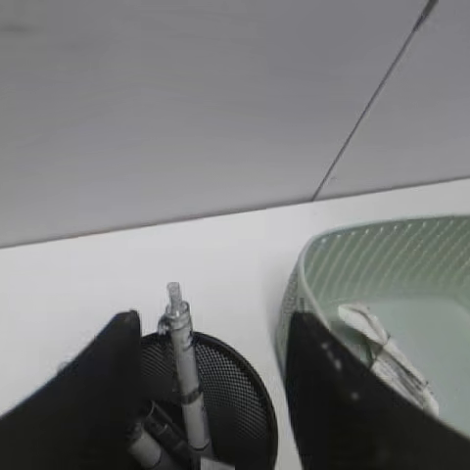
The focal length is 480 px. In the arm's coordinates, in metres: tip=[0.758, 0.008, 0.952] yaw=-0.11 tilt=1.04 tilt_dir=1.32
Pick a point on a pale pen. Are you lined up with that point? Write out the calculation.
Pale pen: pixel (186, 383)
Going straight down, the gripper lands at: (149, 445)
Gap right in the image ~ 0.013 m
Gap up in the image ~ 0.025 m
Image right, in the arm's axes = (cos(yaw), sin(yaw)) = (cos(-0.11), sin(-0.11)) = (0.994, -0.110)
Image up, in the arm's axes = (-sin(yaw), cos(yaw)) = (0.110, 0.994)
Move = gap right * image right + gap up * image up = 0.013 * (0.994, -0.110) + 0.025 * (0.110, 0.994) = (0.016, 0.023) m
New position = tip + move = (0.758, 0.008) + (0.016, 0.023) = (0.774, 0.031) m
Length of the move = sqrt(0.016**2 + 0.023**2) = 0.028 m
Lined up (within 0.02 m)? 0.028 >= 0.02, so no
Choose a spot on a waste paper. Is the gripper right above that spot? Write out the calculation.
Waste paper: pixel (385, 355)
Going straight down, the gripper lands at: (149, 445)
Gap right in the image ~ 0.161 m
Gap up in the image ~ 0.076 m
Image right, in the arm's axes = (cos(yaw), sin(yaw)) = (cos(-0.11), sin(-0.11)) = (0.994, -0.110)
Image up, in the arm's axes = (-sin(yaw), cos(yaw)) = (0.110, 0.994)
Move = gap right * image right + gap up * image up = 0.161 * (0.994, -0.110) + 0.076 * (0.110, 0.994) = (0.168, 0.058) m
New position = tip + move = (0.758, 0.008) + (0.168, 0.058) = (0.926, 0.066) m
Length of the move = sqrt(0.168**2 + 0.058**2) = 0.178 m
Lined up (within 0.02 m)? 0.178 >= 0.02, so no
